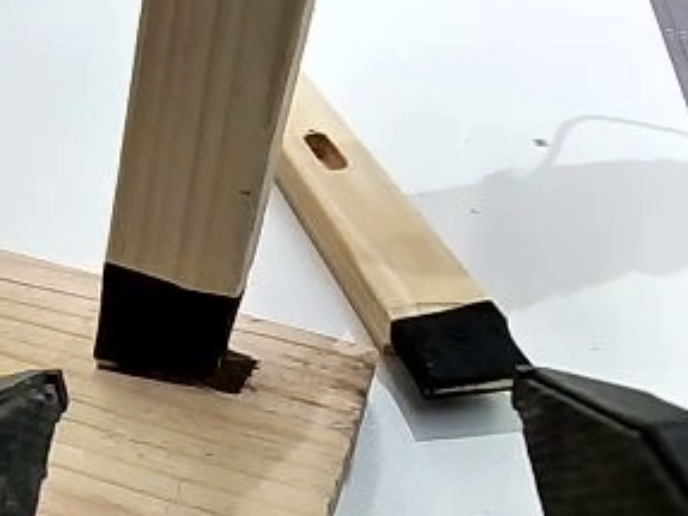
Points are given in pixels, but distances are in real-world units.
Kindly provide the distance between point (274,478) and point (518,164).
approx. 9.3 inches
Can you estimate how far point (607,150) is from point (641,310)?
approx. 4.7 inches
Tell me which of point (612,270) and point (274,478) is more distant from the lens.
point (612,270)
How much distance separates the camera from point (355,111)?
approx. 15.3 inches
Tell me the distance from the viewpoint to point (518,164).
approx. 14.5 inches
